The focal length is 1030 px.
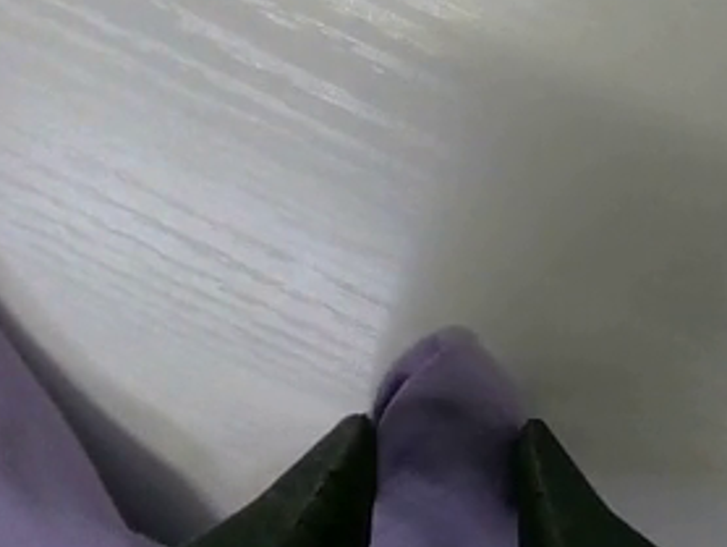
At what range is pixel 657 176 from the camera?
0.417ft

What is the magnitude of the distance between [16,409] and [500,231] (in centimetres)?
7.6

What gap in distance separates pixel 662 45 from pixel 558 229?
0.027 m

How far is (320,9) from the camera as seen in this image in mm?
130

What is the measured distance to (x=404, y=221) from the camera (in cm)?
13.8

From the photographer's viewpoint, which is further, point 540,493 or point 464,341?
point 464,341

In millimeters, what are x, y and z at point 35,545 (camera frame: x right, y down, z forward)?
(-49, 41, 158)

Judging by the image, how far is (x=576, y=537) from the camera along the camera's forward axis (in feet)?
0.313

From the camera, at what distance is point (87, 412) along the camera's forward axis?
162 millimetres

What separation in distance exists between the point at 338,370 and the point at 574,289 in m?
0.036

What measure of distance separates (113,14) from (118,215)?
0.028m

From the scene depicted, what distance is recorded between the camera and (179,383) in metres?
0.156

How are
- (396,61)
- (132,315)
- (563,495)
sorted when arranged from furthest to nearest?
(132,315), (396,61), (563,495)

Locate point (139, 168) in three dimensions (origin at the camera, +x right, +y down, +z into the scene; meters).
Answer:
(-0.030, -0.014, 0.144)

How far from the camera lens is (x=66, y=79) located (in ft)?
0.464

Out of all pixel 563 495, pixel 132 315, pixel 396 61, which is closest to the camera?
pixel 563 495

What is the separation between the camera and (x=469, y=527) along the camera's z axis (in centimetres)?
14.3

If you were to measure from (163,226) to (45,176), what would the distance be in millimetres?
18

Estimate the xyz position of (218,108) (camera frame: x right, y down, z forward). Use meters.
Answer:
(-0.019, -0.021, 0.138)

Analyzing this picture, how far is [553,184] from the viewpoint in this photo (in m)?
0.131

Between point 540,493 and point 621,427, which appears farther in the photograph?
point 621,427

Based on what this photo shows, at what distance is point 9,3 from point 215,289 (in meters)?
0.046
